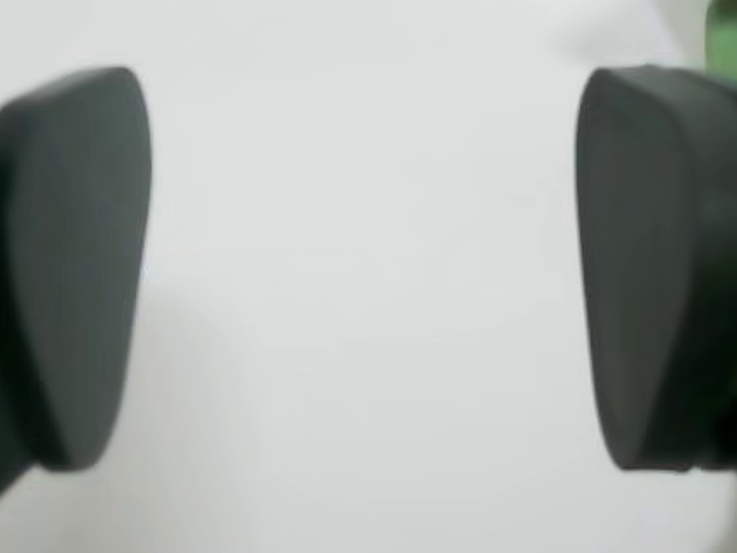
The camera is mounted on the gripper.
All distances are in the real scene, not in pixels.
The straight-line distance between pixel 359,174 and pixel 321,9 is 4 centimetres.
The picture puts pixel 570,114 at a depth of 19 centimetres.
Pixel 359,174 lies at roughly 20 centimetres from the camera.
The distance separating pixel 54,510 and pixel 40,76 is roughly 11 centimetres.
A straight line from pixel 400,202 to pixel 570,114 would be 4 centimetres long.
